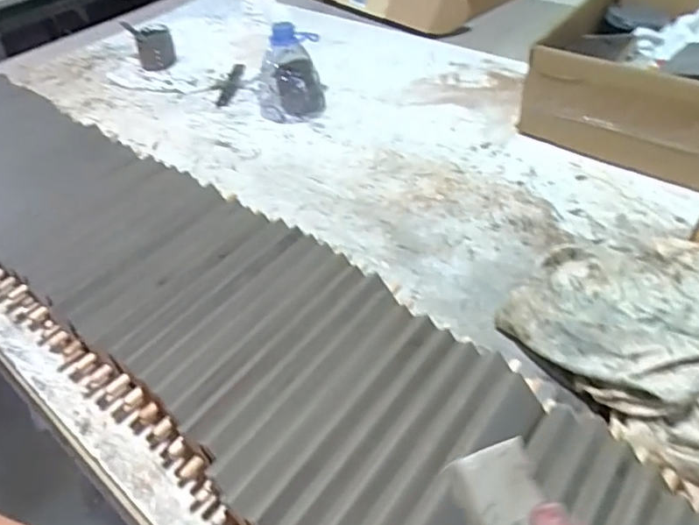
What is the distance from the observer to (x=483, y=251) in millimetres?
591

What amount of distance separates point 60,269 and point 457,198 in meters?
0.440

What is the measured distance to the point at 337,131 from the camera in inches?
31.49

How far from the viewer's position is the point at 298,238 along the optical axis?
1.776 ft

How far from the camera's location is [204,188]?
24.63 inches

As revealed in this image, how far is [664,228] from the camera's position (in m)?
0.598

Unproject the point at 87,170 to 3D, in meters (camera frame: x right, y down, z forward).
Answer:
(-0.339, -0.119, 0.685)

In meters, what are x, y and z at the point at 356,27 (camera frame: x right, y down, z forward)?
(0.015, -0.502, 1.141)

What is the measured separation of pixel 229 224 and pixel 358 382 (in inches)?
9.36

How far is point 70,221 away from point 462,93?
57.9cm

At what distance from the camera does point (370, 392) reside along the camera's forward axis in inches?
16.28

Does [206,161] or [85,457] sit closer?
[85,457]

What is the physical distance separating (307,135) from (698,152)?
484 millimetres

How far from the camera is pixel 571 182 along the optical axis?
66.1 centimetres

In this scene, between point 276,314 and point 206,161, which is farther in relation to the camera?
point 206,161

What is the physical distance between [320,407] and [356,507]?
2.95 inches

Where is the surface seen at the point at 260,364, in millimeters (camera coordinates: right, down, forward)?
(-70, 79, 432)

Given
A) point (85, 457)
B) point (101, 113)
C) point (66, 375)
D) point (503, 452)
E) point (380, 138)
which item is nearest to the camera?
point (503, 452)

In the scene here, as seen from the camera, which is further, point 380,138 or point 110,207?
point 380,138

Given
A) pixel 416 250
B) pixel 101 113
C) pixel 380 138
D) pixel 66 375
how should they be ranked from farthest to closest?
pixel 101 113 → pixel 380 138 → pixel 416 250 → pixel 66 375

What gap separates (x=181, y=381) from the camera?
42.0cm

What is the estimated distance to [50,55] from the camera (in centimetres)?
111.3

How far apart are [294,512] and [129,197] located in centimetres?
41.9
